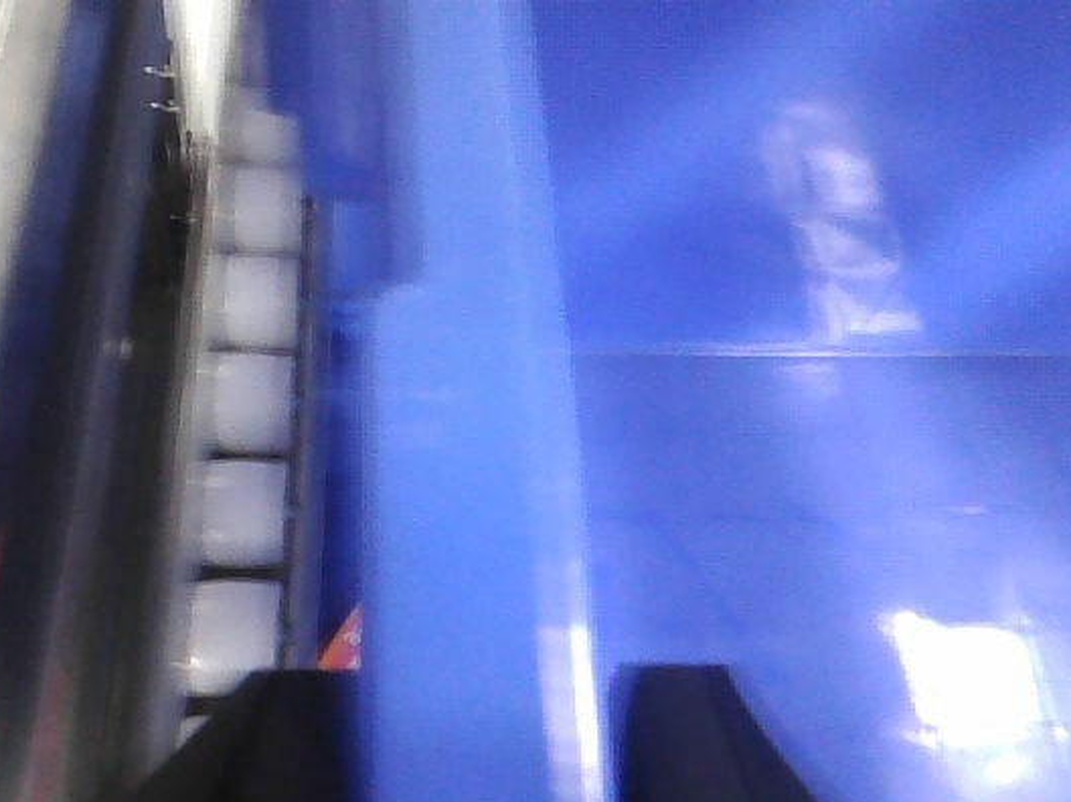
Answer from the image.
The width of the white rollers located at column 241, row 406 is 26mm.
Along the camera's viewing axis, the white rollers located at column 241, row 406 is 318mm out.
